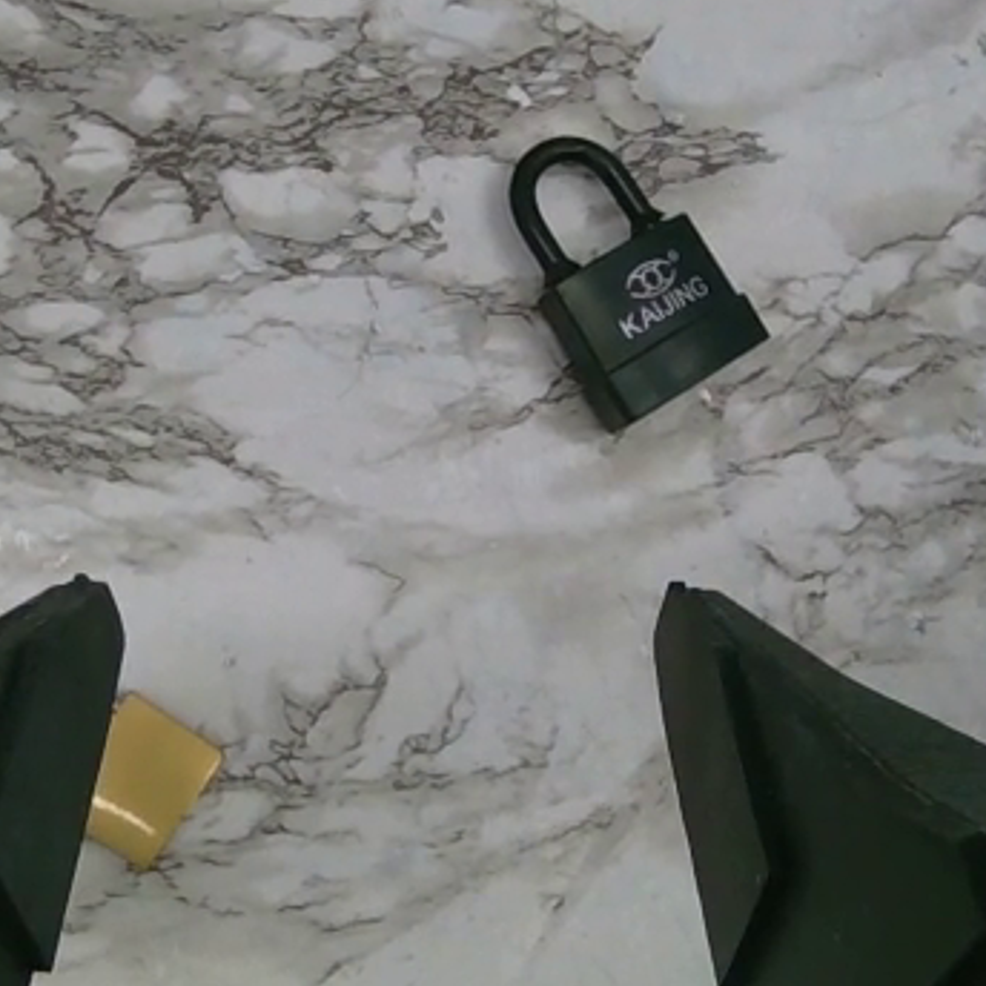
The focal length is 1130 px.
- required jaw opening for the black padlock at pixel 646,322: 2.1 inches
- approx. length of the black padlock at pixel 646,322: 3.4 inches
